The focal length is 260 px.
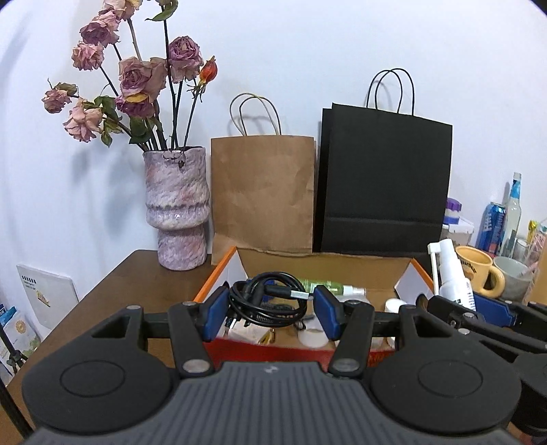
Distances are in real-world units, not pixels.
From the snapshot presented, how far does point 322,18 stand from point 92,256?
0.880 metres

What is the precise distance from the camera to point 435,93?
44.8 centimetres

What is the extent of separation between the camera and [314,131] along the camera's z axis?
500 millimetres

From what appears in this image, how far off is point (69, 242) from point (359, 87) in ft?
3.000

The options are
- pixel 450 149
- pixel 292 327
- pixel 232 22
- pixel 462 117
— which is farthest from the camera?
pixel 462 117

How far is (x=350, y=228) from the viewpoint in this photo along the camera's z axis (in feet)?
1.468

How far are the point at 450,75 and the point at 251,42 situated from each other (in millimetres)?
481

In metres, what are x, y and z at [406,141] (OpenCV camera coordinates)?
(0.242, -0.157, 0.394)

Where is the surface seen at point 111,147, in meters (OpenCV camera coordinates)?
(-0.402, -0.204, 0.525)

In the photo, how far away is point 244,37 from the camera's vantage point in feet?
1.424

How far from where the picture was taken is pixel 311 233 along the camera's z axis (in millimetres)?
494

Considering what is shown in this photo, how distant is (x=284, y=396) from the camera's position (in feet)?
0.158

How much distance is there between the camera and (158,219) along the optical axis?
0.441 meters

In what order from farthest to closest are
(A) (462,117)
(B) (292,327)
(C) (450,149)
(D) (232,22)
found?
(A) (462,117)
(D) (232,22)
(C) (450,149)
(B) (292,327)

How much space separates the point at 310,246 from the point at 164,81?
0.398 metres

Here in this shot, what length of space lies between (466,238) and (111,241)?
35.29 inches

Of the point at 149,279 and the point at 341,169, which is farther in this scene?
the point at 149,279

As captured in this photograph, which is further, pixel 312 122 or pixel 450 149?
pixel 312 122

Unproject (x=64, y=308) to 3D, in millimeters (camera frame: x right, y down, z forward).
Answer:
(-804, 311, 705)

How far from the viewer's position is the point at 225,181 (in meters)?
0.497

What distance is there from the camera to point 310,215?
1.602ft

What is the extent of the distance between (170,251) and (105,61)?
524mm

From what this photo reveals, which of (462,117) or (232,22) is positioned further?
(462,117)
